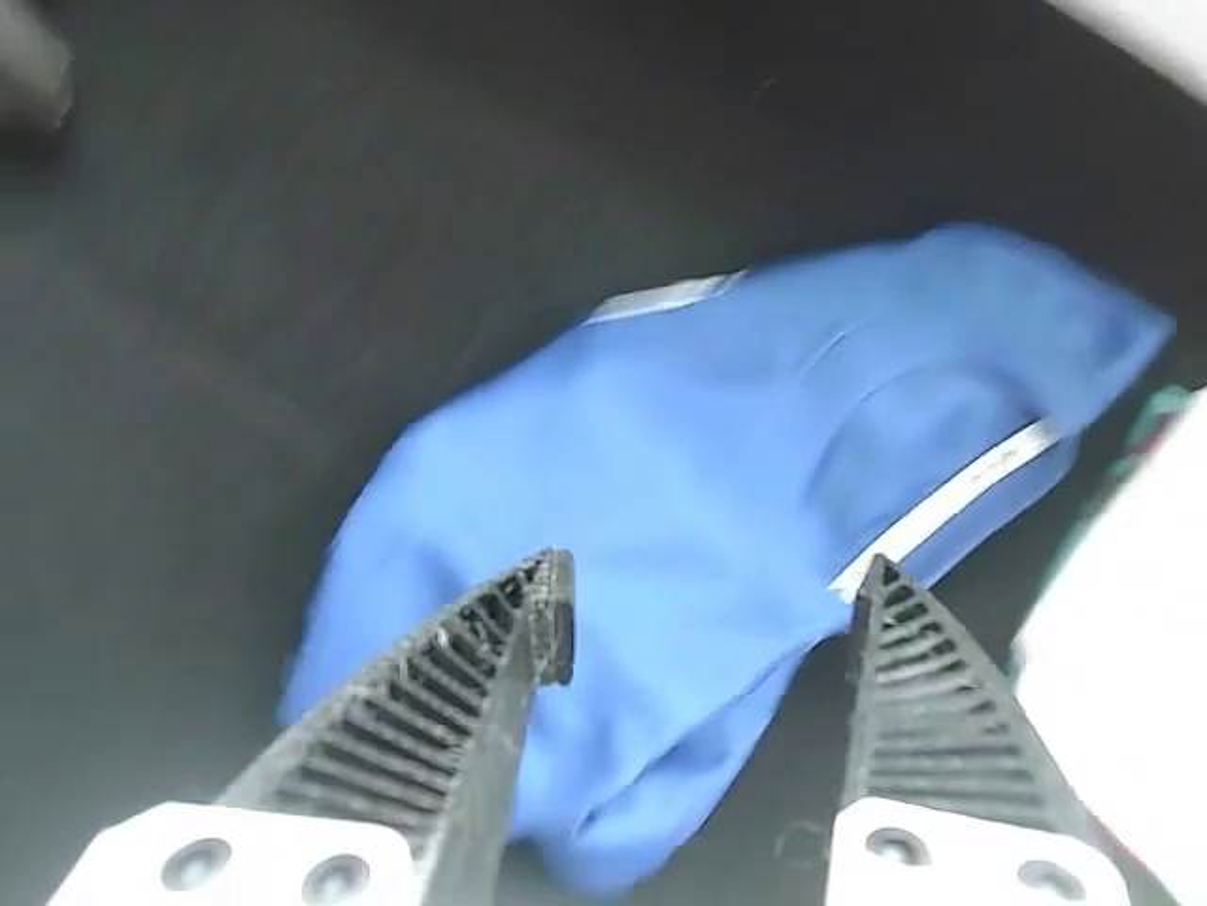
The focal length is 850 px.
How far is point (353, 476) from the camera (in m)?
0.329
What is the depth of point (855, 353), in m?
0.306
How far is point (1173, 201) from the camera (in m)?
0.349
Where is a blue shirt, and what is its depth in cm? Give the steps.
Position in the image: (755, 455)
Opposite edges: (553, 341), (834, 631)
Size in the image = √((834 − 553)² + (631 − 341)²) = 404 px
True size ≈ 13.9 cm
Distance = focal length × true size / size in the image = 850 × 13.9 / 404 = 29.2 cm
